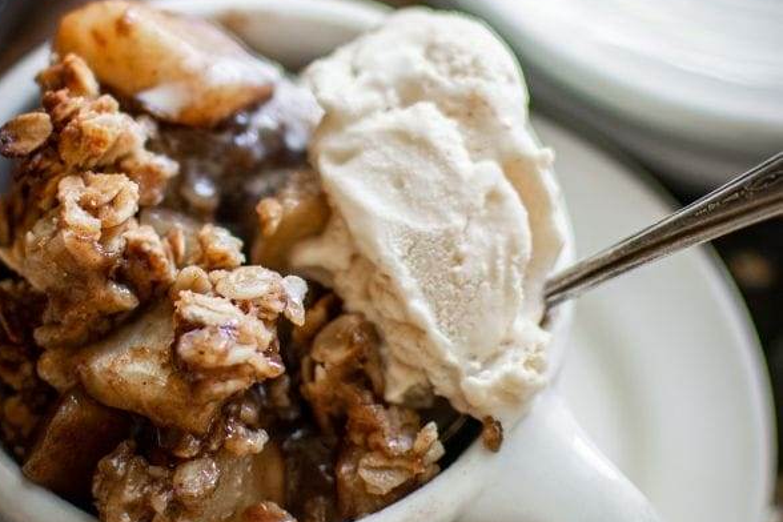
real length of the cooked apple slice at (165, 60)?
3.2 centimetres
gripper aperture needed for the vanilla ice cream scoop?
3.8 centimetres
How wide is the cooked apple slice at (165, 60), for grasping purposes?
1.5 centimetres
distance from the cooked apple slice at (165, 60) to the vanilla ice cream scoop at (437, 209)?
4.5 centimetres
